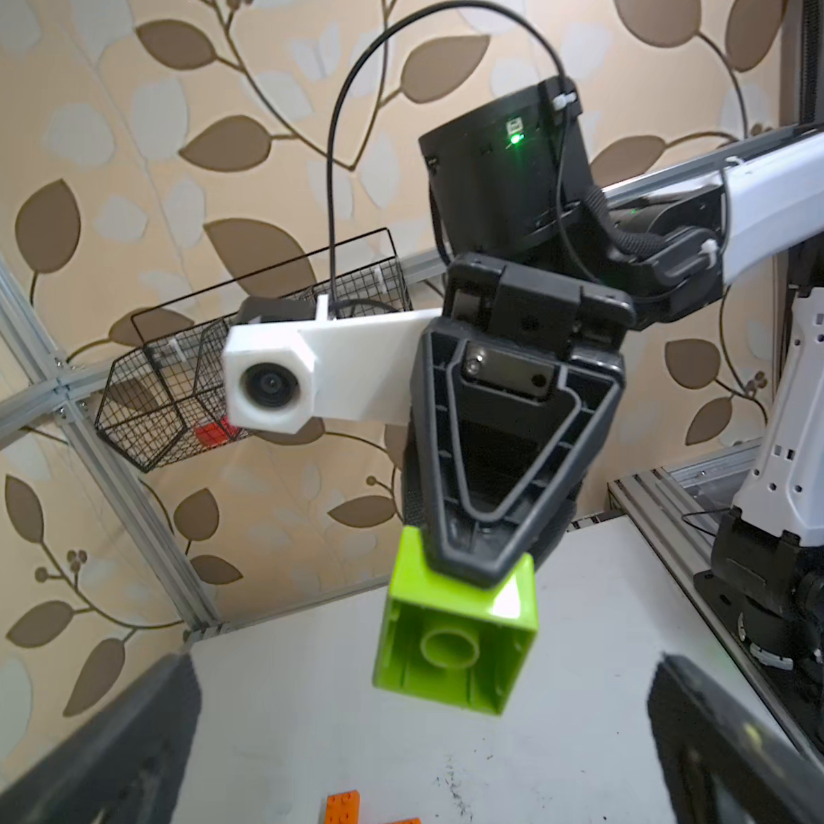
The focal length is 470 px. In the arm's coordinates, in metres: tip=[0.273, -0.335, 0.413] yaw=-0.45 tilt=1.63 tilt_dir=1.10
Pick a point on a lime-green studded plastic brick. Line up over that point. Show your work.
Lime-green studded plastic brick: pixel (456, 633)
Spot straight below the gripper: below the image
Gap right in the image ≈ 0.009 m
Gap up in the image ≈ 0.007 m
Image right, in the arm's axes = (cos(yaw), sin(yaw)) = (cos(-0.45), sin(-0.45)) = (0.900, -0.435)
Image up, in the arm's axes = (-sin(yaw), cos(yaw)) = (0.435, 0.900)
Move = gap right × image right + gap up × image up = 0.009 × (0.900, -0.435) + 0.007 × (0.435, 0.900) = (0.011, 0.002) m
Target = tip + move = (0.273, -0.335) + (0.011, 0.002) = (0.284, -0.333) m
Length of the move = √(0.011² + 0.002²) = 0.011 m
Lined up to begin with (within 0.02 m)? 0.011 < 0.02, so yes
